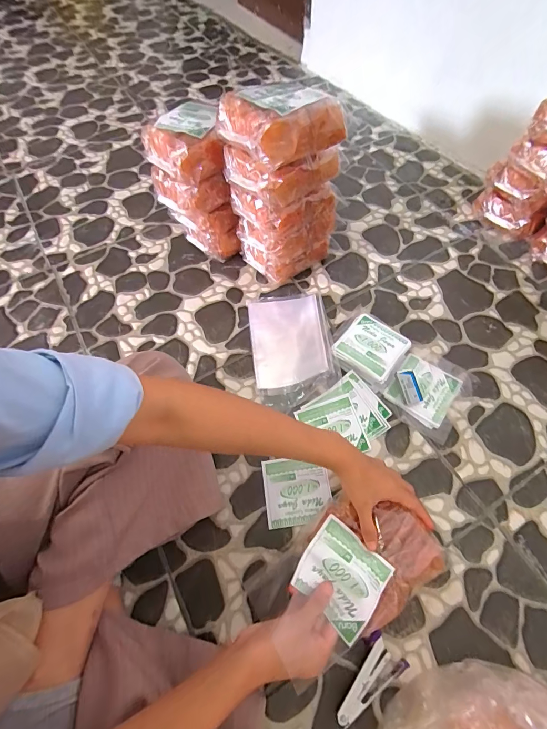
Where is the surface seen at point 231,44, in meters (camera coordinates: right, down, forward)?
(-0.138, -1.068, 1.122)

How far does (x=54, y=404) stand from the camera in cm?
22.7

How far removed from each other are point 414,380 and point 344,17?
3.492 feet

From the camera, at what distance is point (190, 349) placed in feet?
2.01

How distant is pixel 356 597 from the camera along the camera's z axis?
380 mm

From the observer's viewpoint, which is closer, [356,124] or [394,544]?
[394,544]

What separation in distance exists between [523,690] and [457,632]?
0.361 ft

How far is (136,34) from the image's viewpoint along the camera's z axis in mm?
1050

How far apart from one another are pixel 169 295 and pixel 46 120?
65.4 cm

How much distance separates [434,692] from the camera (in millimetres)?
349

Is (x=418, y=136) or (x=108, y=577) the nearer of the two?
(x=108, y=577)

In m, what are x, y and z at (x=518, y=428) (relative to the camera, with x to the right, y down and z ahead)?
(0.371, 0.094, 0.512)

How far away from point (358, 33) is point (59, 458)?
1.34m

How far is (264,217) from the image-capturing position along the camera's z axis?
1.762ft

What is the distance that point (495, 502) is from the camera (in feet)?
1.55

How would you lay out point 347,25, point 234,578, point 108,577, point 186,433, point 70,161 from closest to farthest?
point 186,433 < point 108,577 < point 234,578 < point 70,161 < point 347,25

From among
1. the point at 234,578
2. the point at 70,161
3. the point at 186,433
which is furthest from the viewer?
the point at 70,161

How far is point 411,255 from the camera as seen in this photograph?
68.9 cm

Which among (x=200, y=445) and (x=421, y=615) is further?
(x=421, y=615)

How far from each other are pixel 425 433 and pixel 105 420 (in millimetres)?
449

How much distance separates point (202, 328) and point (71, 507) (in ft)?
1.13

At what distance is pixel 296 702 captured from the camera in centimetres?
39.2

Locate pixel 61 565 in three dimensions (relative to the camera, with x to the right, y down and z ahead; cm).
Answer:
(-21.5, 20.4, 36.9)
